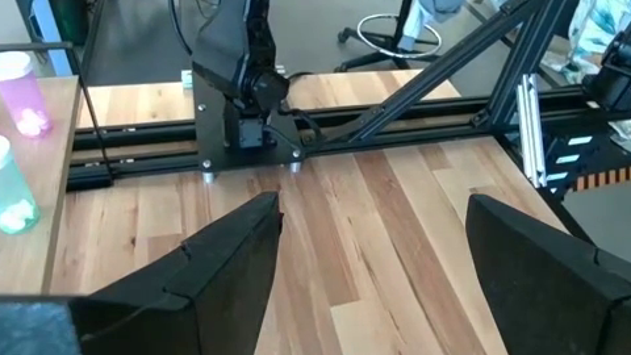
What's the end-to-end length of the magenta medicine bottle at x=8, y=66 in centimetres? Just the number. 6.5
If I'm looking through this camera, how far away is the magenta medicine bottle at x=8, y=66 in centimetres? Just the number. 29.7
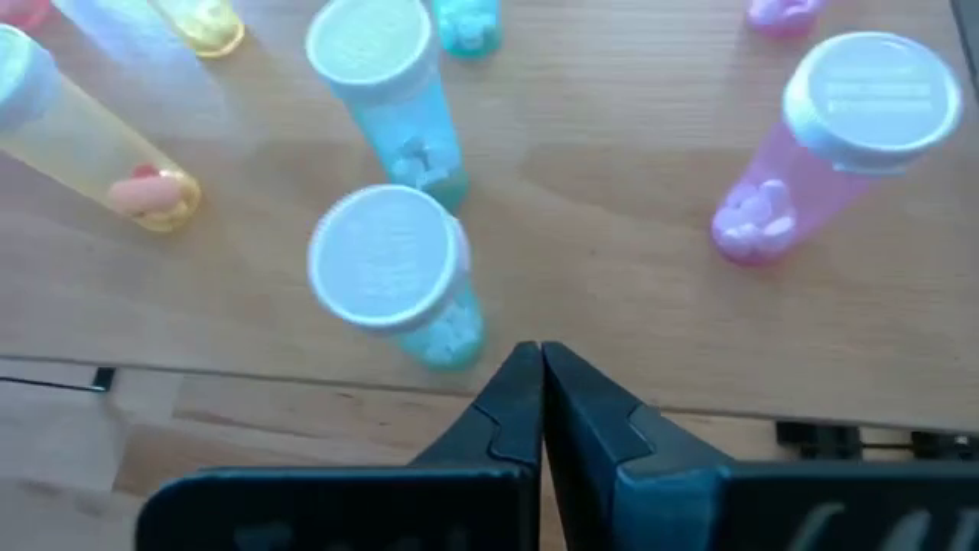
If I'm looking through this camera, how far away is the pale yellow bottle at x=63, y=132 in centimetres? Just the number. 12.0
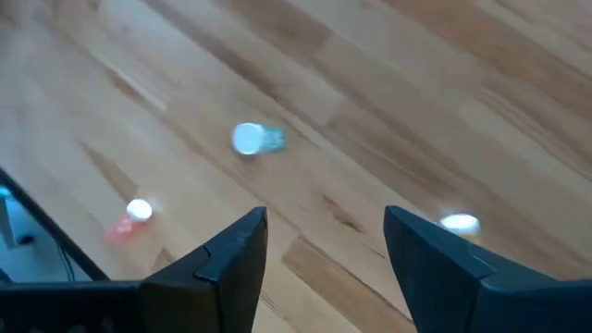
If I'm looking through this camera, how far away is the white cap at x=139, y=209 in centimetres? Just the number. 34.6
